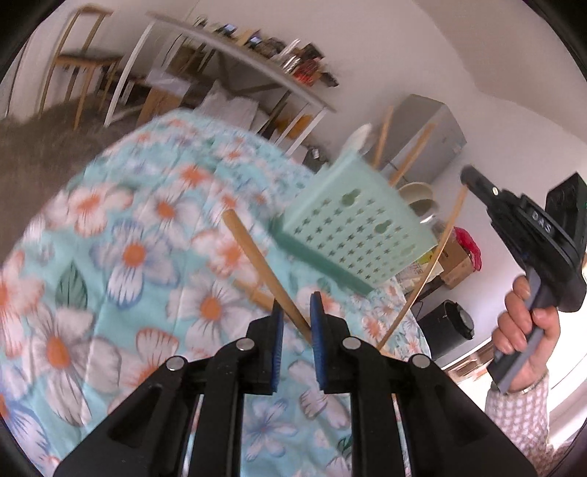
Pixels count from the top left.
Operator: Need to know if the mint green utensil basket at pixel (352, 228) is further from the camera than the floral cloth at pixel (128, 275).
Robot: yes
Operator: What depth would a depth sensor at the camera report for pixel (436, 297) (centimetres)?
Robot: ~164.3cm
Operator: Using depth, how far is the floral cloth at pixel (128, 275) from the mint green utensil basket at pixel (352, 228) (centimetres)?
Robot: ~22.8cm
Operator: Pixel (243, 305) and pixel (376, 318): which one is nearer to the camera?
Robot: pixel (243, 305)
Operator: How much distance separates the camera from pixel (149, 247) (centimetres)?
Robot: ~13.9cm
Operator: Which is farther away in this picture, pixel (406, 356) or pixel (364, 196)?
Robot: pixel (406, 356)
